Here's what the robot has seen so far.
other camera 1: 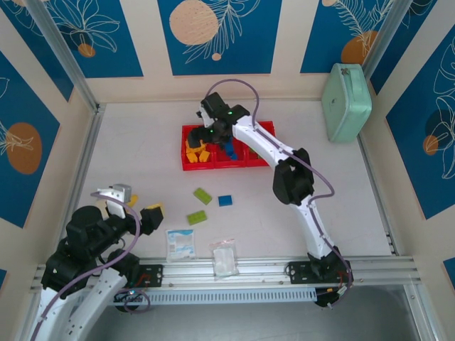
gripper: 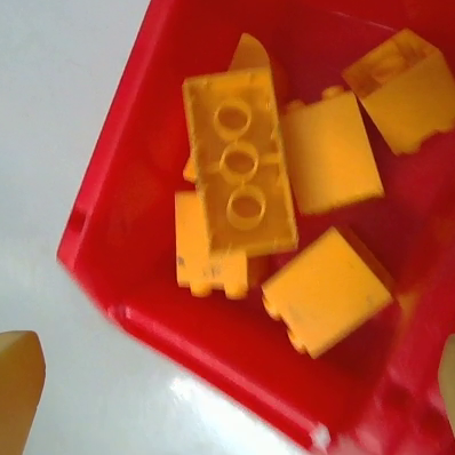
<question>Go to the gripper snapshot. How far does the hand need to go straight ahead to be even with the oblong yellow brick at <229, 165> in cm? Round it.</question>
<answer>8 cm</answer>
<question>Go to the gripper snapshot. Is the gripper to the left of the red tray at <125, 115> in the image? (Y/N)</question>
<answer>N</answer>
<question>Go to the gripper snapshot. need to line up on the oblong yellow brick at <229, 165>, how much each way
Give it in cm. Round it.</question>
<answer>0 cm to the left; 1 cm up</answer>
